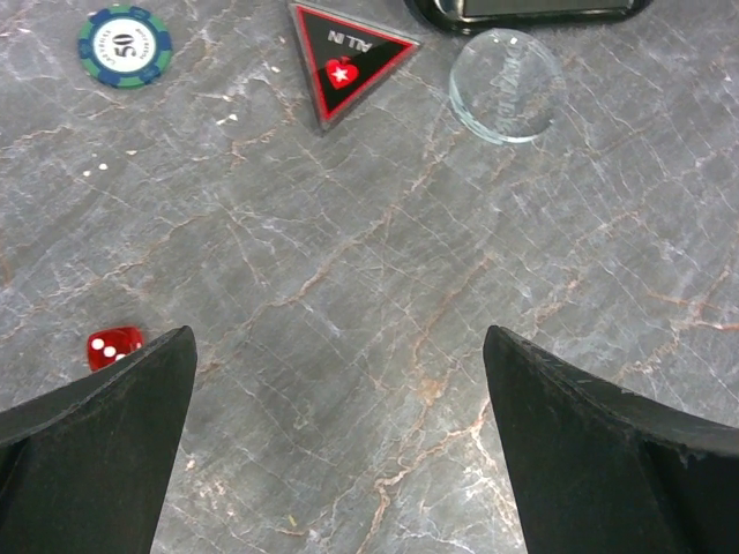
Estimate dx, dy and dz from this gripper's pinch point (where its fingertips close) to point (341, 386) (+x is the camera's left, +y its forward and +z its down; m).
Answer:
(0.003, 0.068, 0.028)

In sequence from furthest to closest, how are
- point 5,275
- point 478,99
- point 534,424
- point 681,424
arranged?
1. point 478,99
2. point 5,275
3. point 534,424
4. point 681,424

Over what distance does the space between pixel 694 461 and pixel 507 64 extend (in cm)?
22.8

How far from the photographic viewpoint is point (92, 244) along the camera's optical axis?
206mm

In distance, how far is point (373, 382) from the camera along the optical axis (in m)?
0.219

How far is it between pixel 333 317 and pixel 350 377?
0.027m

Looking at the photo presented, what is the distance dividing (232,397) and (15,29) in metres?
0.190

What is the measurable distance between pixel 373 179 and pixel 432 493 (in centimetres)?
14.2

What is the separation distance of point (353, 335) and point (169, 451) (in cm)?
10.8

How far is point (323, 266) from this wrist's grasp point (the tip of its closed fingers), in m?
0.079

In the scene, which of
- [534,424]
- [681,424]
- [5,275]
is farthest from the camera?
[5,275]

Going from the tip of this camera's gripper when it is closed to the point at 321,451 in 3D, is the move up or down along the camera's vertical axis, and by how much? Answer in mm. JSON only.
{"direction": "down", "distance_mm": 55}

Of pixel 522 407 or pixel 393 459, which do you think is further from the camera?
pixel 393 459

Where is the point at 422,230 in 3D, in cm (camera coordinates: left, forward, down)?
(-2.4, 23.4, -2.2)

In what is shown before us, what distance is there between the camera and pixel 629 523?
77 mm

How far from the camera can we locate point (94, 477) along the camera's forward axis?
87 millimetres

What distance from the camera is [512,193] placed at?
9.67 inches

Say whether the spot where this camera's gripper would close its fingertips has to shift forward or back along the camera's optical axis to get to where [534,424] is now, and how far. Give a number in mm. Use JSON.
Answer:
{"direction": "back", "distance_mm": 36}

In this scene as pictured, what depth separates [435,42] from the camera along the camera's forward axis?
0.822 feet

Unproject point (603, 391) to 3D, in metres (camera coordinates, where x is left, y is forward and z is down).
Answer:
(-0.045, 0.098, 0.022)

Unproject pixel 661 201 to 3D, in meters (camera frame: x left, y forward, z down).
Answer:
(-0.148, 0.261, -0.039)

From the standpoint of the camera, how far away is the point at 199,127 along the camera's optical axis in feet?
0.729

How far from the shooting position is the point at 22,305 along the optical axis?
0.197 m

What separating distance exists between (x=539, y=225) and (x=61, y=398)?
8.44 inches

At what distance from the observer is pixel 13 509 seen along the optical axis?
0.213ft

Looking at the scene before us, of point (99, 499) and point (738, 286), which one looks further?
point (738, 286)

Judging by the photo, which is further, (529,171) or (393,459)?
(529,171)
